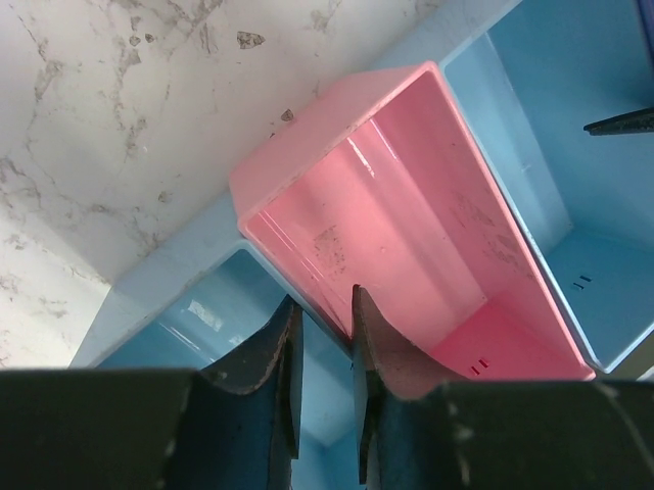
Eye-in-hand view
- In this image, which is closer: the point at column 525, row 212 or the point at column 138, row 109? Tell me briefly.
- I'd say the point at column 138, row 109.
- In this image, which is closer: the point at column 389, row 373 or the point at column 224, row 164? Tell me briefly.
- I'd say the point at column 389, row 373.
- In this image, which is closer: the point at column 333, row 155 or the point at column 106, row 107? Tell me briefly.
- I'd say the point at column 106, row 107.
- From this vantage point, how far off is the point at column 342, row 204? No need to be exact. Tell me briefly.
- The point at column 342, row 204 sits about 20 cm away.
